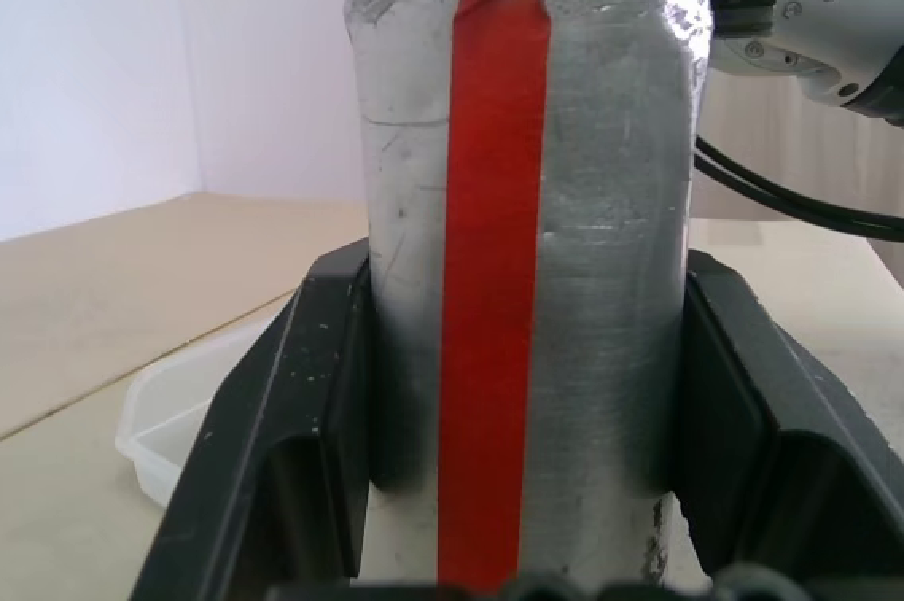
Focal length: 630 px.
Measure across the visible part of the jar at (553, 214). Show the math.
Real span ≈ 3.5 cm
Edges: (370, 214), (688, 214)
Span in the image = 688 - 370 = 318 px
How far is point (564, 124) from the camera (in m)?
0.061
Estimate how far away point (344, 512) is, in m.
0.063
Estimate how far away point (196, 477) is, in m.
0.058
